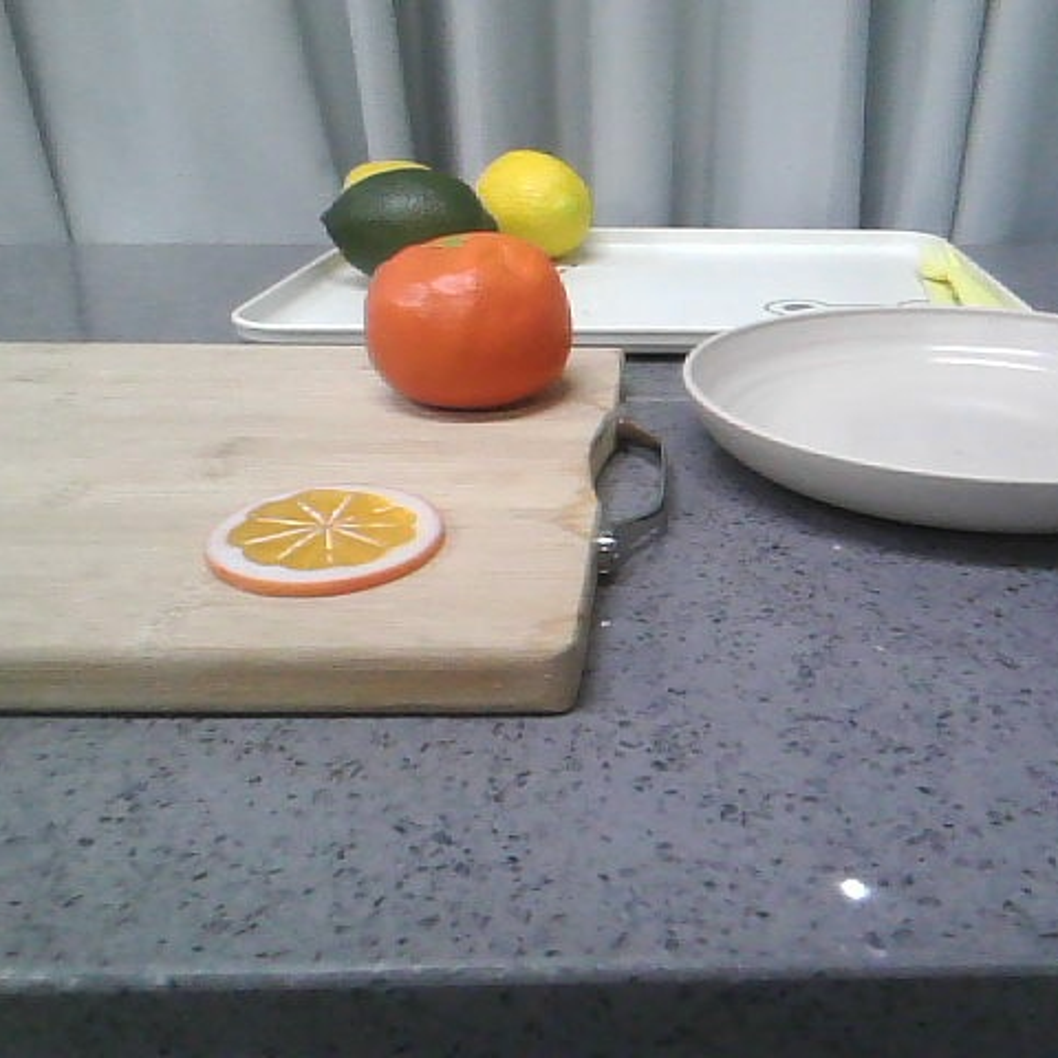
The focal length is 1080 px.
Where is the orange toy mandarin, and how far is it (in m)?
(459, 318), 0.343 m
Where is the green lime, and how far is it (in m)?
(378, 214), 0.575 m
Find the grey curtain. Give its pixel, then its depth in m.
(87, 122), 0.741 m
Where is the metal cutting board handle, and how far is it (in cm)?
(618, 433), 38.0 cm
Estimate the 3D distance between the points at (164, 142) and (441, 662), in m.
0.659
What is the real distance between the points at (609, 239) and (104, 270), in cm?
36.3
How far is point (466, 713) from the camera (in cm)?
23.4
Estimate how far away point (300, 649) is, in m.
0.230
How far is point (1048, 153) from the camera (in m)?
0.767
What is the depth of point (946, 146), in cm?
73.5
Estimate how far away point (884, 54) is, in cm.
76.2
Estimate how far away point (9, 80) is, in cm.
70.4
